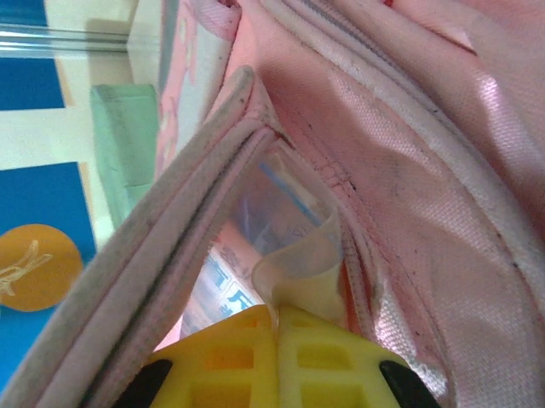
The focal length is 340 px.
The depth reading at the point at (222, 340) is 0.072 m.
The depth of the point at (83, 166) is 0.671 m.
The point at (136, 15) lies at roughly 0.577 m from the camera.
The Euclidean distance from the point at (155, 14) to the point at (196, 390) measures 0.551 m.
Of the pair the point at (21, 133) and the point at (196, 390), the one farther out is the point at (21, 133).
